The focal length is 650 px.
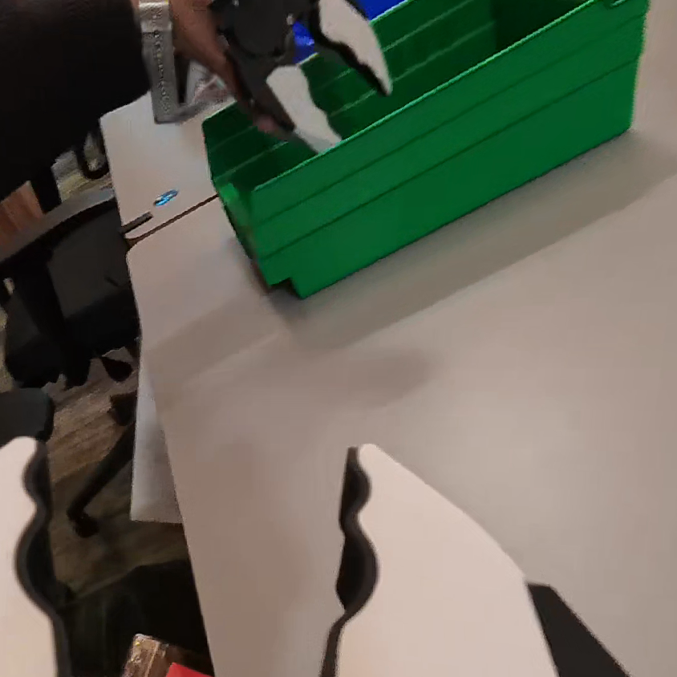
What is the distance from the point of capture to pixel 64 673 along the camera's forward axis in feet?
0.209

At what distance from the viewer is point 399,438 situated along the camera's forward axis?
38.9cm

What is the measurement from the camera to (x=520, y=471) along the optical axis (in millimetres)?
347

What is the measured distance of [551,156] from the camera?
1.833ft

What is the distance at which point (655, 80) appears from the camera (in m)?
0.623

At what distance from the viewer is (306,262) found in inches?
20.61

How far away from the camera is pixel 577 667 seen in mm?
80

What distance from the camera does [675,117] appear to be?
0.569 m

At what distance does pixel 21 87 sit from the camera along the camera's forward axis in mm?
464
